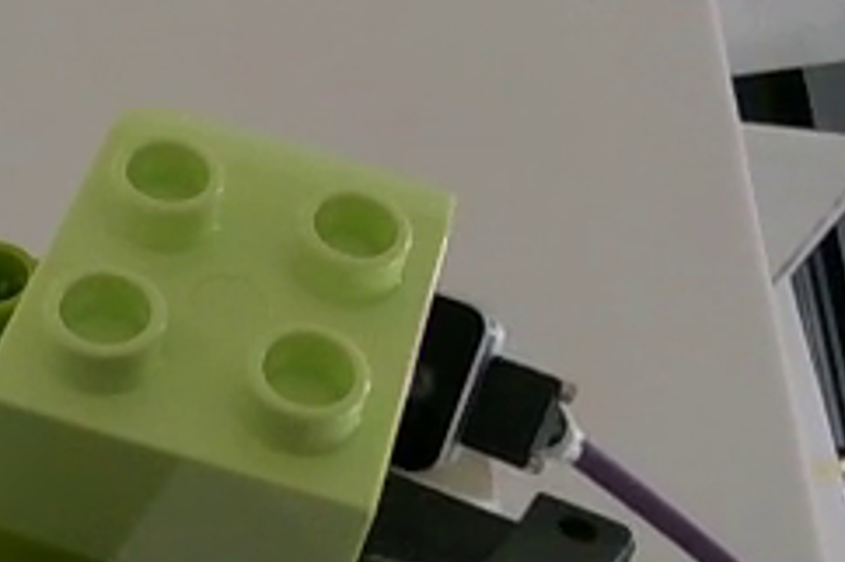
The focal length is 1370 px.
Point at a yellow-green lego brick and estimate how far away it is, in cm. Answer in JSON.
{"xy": [197, 382], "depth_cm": 10.6}
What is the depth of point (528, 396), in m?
0.314
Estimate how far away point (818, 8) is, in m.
1.353
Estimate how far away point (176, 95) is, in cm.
85.8
